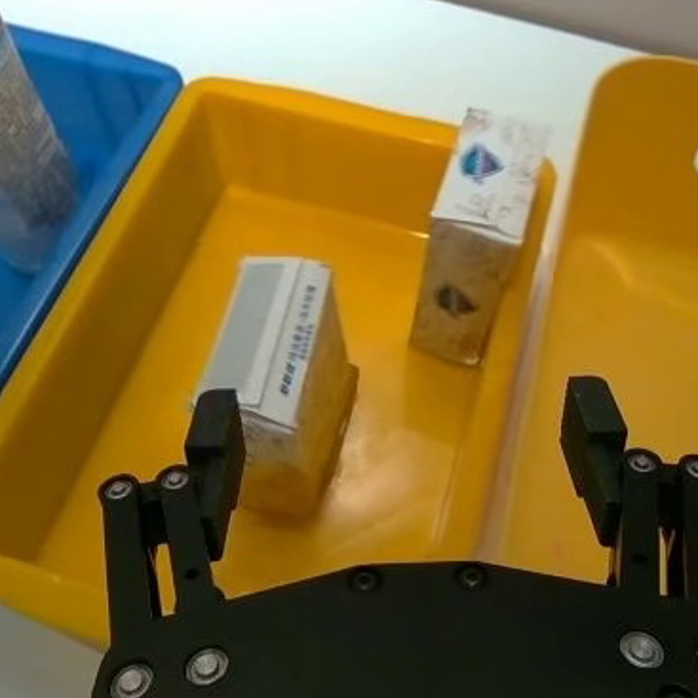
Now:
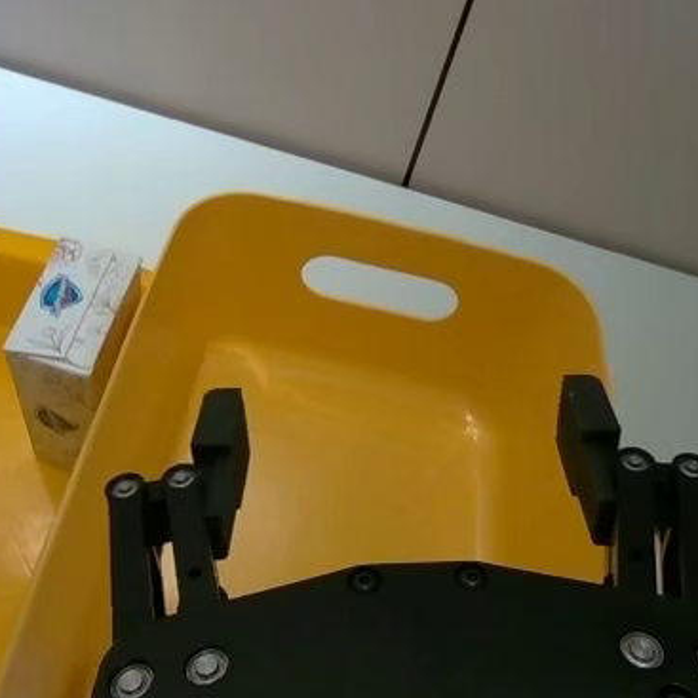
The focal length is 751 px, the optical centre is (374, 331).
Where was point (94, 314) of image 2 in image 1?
[515, 183]
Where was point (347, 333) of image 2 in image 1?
out of view
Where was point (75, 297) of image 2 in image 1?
[494, 166]
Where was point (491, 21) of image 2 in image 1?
out of view
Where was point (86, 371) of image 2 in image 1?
[516, 241]
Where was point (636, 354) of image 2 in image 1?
out of view
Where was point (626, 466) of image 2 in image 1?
on the gripper
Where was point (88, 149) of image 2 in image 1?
[421, 47]
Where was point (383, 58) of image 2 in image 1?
out of view
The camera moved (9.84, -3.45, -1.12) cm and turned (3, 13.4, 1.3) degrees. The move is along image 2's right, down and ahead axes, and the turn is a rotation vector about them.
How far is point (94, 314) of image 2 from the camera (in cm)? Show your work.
Same point in image 1: (515, 183)
Lens distortion: small
Without the rotation = (515, 183) rotated by (-3, -13.4, -1.3) degrees = (334, 224)
Shift in x = 334 - 94 = 240 px
Pixels from centre = 334 - 374 = -40 px
Depth = (focal length * move right - pixels from centre * move ahead) / shift = (751 * 9.84 - (-40) * (-1.12)) / 240 = (7389.84 - 44.8) / 240 = 7345.04 / 240 = 30.6 cm
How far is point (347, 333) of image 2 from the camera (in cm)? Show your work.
Same point in image 1: out of view, so can't triangulate
Depth: about 40.7 cm
